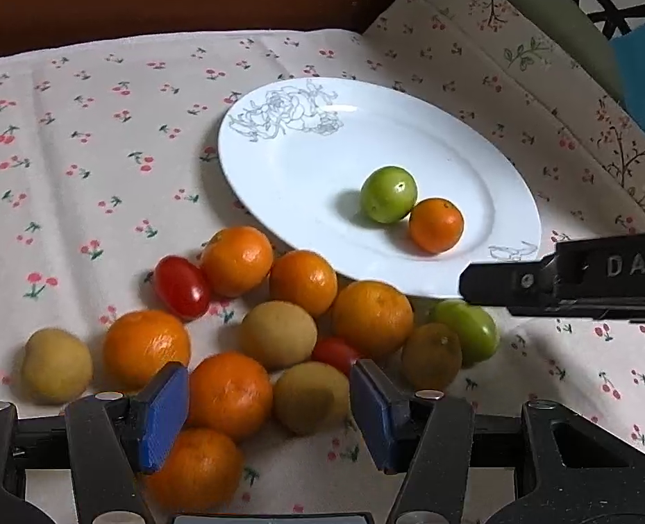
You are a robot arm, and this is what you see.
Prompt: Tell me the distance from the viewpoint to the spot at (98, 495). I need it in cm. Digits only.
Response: 6.6

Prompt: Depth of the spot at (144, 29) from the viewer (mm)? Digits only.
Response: 384

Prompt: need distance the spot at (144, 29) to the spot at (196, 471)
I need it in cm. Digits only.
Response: 36.5

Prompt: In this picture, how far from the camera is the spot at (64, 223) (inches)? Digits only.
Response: 9.2

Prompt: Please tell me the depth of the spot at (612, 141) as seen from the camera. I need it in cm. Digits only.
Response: 32.9

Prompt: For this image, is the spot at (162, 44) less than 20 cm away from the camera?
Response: no

